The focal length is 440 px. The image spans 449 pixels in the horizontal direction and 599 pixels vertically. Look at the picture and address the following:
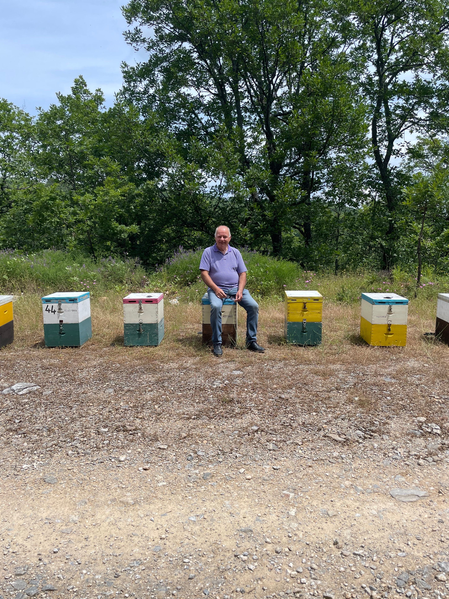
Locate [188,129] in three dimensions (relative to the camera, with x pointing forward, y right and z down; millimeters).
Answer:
(15385, -1277, -5982)

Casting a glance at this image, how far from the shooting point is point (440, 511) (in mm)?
2675

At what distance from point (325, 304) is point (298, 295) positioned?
8.80 feet

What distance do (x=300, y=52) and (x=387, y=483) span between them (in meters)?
12.9

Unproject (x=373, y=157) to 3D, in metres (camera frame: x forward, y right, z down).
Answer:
(15.60, 5.32, -5.09)

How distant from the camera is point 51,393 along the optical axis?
4.52m

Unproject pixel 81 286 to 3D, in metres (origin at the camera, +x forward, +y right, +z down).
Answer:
(9.29, -3.03, -0.27)

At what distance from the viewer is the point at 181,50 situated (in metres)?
14.7

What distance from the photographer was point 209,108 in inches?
601

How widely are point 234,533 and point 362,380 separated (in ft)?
9.10

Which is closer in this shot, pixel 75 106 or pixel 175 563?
pixel 175 563

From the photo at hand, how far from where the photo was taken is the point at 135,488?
2.91 metres

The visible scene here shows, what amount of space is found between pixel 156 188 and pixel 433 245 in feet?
26.5

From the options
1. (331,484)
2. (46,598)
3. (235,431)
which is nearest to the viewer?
(46,598)

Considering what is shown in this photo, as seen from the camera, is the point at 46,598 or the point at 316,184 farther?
the point at 316,184

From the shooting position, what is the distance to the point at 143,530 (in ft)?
8.23

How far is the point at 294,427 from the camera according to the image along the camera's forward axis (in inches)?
148

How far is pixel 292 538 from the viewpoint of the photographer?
7.97 feet

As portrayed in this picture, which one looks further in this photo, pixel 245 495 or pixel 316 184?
pixel 316 184

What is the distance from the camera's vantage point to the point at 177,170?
1269cm

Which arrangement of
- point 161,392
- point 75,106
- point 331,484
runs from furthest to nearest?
point 75,106, point 161,392, point 331,484

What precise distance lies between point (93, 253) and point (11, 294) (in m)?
5.51

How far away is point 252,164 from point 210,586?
12.5 metres
